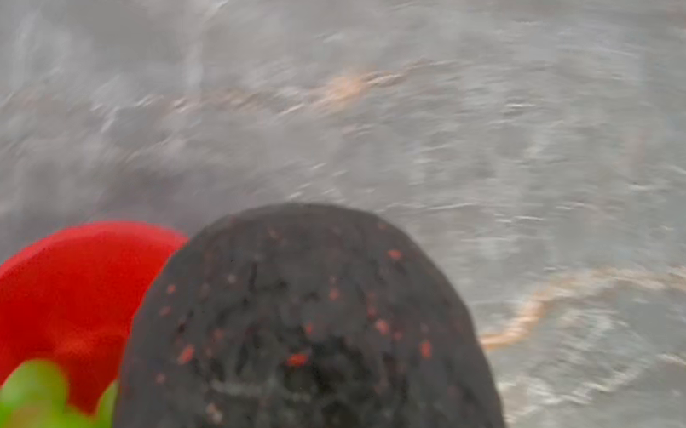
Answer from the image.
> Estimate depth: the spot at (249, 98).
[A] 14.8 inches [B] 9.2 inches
[B] 9.2 inches
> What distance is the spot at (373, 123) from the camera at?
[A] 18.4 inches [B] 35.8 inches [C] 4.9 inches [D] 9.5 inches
[D] 9.5 inches
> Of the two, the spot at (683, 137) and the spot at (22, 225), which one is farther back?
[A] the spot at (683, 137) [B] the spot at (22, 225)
[A] the spot at (683, 137)
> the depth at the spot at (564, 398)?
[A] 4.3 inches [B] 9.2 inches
[B] 9.2 inches
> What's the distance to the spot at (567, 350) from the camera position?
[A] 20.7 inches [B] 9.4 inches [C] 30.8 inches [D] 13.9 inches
[B] 9.4 inches
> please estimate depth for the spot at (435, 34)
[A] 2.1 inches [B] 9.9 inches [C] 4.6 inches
[B] 9.9 inches
